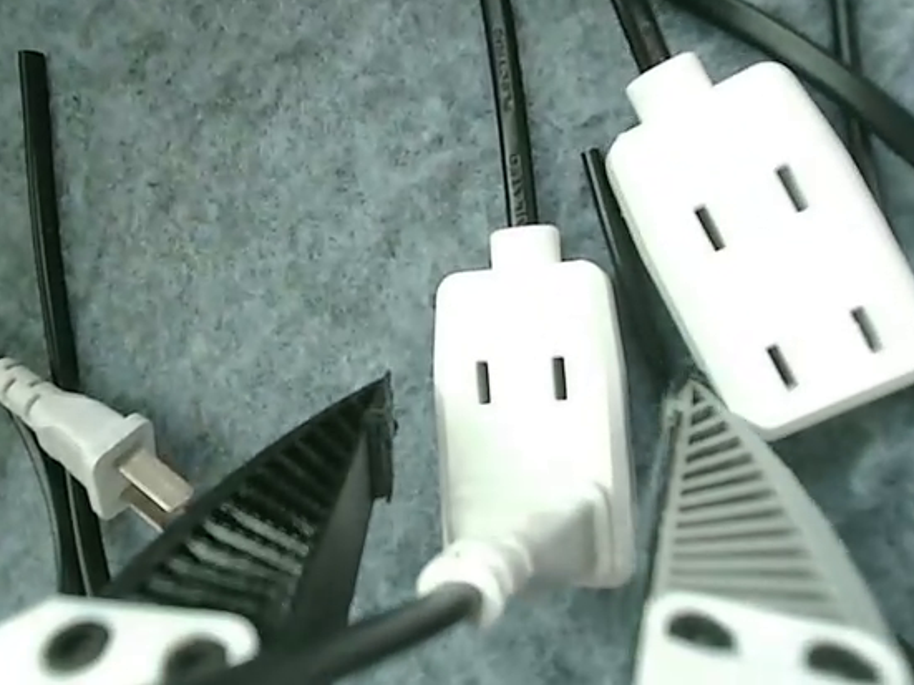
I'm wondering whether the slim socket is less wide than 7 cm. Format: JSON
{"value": true}
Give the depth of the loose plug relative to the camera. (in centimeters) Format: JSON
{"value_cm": 13.7}
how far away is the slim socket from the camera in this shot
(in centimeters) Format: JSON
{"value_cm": 11.6}
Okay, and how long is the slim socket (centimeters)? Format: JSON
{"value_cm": 5.5}
